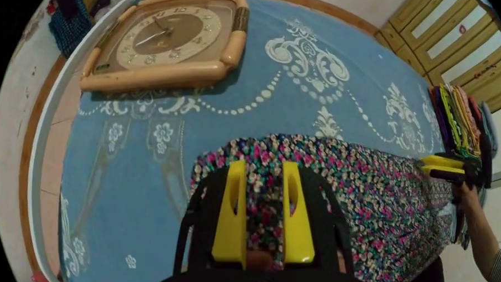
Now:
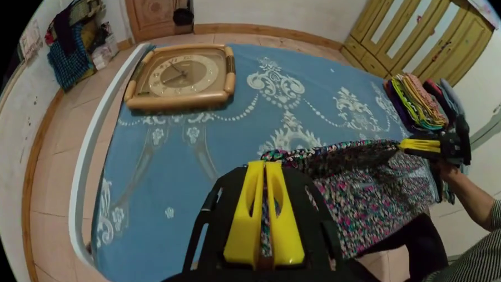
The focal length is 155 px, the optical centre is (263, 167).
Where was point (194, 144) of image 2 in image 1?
[163, 155]
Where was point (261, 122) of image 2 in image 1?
[280, 123]
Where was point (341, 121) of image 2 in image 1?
[390, 133]
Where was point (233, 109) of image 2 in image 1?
[236, 94]
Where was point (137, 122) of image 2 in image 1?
[95, 111]
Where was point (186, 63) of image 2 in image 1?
[176, 18]
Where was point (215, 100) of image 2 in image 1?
[204, 75]
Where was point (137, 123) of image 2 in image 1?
[94, 112]
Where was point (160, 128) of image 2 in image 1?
[119, 122]
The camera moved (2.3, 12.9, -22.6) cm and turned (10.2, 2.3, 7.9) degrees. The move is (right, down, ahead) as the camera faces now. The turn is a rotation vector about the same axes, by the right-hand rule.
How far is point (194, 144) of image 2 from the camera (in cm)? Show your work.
In image 1: (163, 155)
Lens distortion: too large to triangulate
Estimated depth ≈ 48.3 cm
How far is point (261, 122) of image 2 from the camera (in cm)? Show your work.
In image 1: (280, 123)
Lens distortion: small
With the camera's turn undone = (280, 123) rotated by (-10.2, -2.3, -7.9) degrees = (269, 150)
Disparity in y = 150 − 122 = 28 px
Pixels from centre = 150 − 167 = -17 px
Depth = (focal length × move down − pixels from centre × move ahead) ÷ disparity = (155 × 12.9 − (-17) × (-22.6)) ÷ 28 = (1999.5 − 384.2) ÷ 28 = 1615.3 ÷ 28 = 57.7 cm
